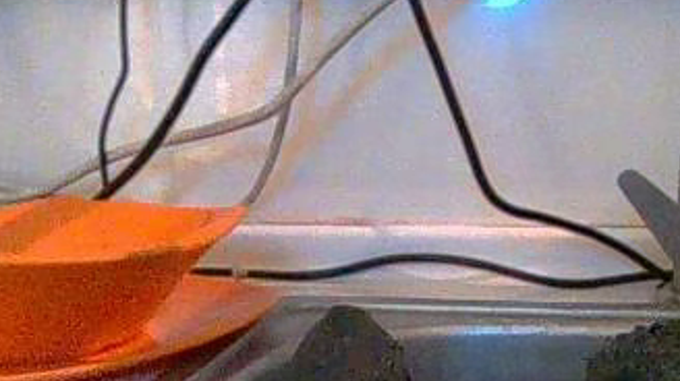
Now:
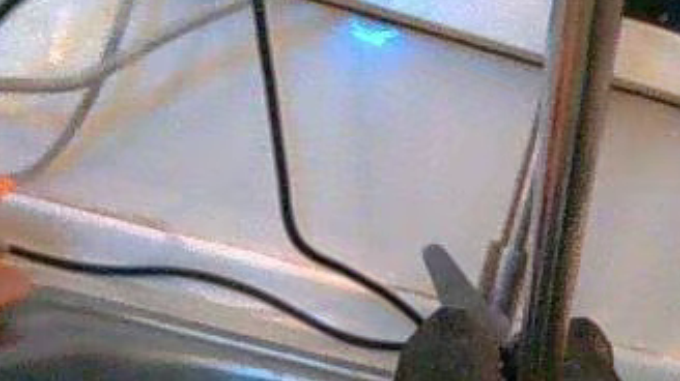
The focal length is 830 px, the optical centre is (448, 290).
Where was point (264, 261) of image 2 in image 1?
[467, 231]
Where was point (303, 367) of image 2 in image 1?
[527, 316]
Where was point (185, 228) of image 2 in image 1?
[389, 219]
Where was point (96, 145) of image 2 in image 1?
[297, 164]
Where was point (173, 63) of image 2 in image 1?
[345, 70]
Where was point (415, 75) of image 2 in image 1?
[567, 16]
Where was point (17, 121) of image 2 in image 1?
[229, 160]
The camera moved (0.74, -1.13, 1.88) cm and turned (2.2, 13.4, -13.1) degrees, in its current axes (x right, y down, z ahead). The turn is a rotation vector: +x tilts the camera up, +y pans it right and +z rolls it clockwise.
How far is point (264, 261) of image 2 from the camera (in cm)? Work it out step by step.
In image 1: (467, 231)
Lens distortion: small
Corrected for the turn = (467, 231) rotated by (-2.2, -13.4, 13.1) degrees = (282, 245)
Disparity in x = 282 - 264 = 18 px
Pixels from centre = 282 - 448 = -166 px
Depth = (focal length · move right - pixels from centre · move ahead) / disparity = (830 · 0.74 - (-166) · 1.88) / 18 = (614.2 - (-312.08)) / 18 = 926.28 / 18 = 51.5 cm
